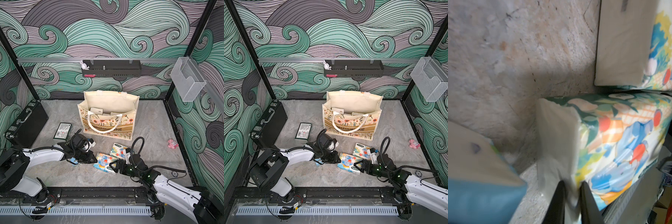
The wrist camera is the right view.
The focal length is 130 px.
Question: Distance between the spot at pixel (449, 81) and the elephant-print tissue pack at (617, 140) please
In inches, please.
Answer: 4.2in

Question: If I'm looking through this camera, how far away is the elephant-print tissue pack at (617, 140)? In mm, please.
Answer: 86mm

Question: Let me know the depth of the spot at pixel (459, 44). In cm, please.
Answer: 7.2cm

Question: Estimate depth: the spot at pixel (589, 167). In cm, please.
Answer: 7.9cm

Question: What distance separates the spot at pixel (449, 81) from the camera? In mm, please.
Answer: 73mm

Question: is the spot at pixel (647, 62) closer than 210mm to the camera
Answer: yes

